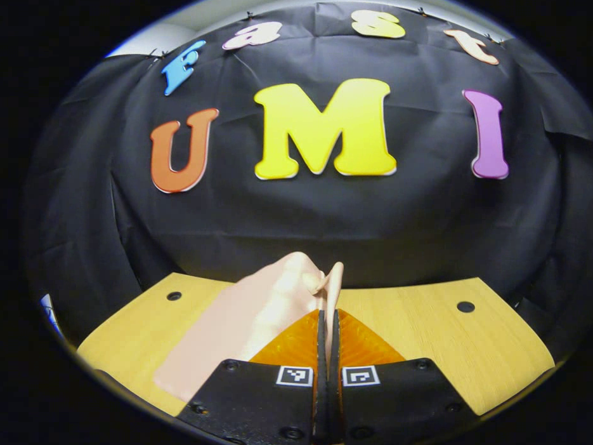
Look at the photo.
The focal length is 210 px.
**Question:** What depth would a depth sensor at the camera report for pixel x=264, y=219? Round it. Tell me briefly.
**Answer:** 0.50 metres or so.

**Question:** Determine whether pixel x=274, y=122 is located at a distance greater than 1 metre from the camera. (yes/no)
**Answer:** No

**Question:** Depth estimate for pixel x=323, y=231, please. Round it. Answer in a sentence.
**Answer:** Pixel x=323, y=231 sits about 0.47 metres away.

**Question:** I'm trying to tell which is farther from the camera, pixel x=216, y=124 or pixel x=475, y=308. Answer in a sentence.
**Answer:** Pixel x=216, y=124, it's more distant.

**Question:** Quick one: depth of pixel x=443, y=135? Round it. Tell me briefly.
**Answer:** Depth: 0.33 metres.

